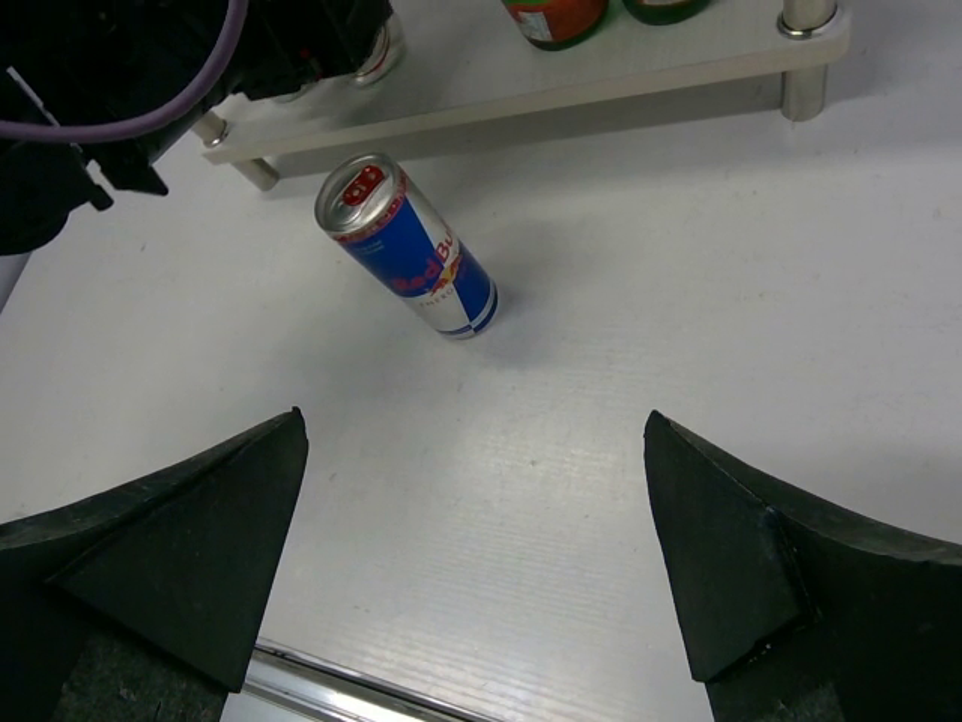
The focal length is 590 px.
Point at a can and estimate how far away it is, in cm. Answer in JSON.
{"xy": [369, 206], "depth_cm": 29.8}
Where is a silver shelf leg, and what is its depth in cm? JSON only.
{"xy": [212, 128], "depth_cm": 50.1}
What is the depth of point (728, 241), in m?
0.35
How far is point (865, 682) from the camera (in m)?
0.06
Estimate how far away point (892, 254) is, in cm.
31.4
